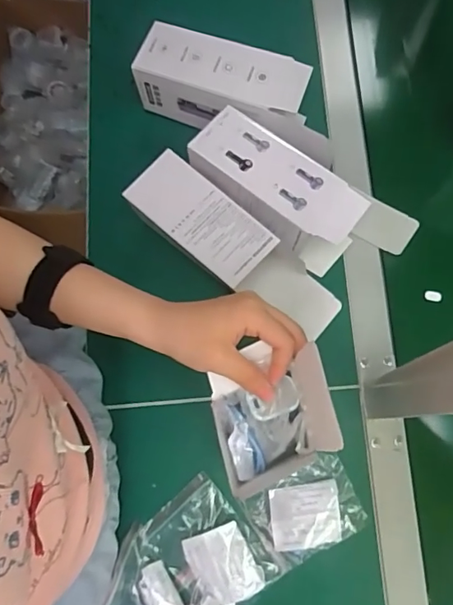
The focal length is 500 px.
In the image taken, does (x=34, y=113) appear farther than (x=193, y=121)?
Yes

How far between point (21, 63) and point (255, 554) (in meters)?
1.286

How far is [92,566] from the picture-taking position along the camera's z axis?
45.9cm

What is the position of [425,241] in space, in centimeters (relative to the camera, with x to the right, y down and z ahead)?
(38.6, -11.3, 90.7)

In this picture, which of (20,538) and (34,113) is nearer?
(20,538)

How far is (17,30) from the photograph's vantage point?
133.7cm

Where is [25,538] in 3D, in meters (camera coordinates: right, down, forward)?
(-0.096, 0.117, 0.258)

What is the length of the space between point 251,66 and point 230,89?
0.037 meters

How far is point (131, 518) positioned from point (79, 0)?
114.2 centimetres

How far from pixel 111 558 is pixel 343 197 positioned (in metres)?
0.417

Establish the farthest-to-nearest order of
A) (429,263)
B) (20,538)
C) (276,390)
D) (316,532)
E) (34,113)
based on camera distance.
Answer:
(34,113), (429,263), (316,532), (276,390), (20,538)

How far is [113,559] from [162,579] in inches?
2.30

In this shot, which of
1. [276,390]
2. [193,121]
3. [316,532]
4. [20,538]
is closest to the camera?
[20,538]

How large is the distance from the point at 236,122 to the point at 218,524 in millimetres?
420

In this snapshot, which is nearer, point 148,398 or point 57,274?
point 57,274

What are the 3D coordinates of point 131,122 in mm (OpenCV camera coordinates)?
(-109, -219, 632)

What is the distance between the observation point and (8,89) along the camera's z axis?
135.6 cm

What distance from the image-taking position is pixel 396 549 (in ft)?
1.615

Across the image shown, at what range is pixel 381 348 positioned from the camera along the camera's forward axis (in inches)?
21.00

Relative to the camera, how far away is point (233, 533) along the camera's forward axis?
496 mm

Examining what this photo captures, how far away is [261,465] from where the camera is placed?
0.407 metres

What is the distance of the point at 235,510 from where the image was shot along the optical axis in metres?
0.504

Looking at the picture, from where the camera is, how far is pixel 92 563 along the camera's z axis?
459 millimetres
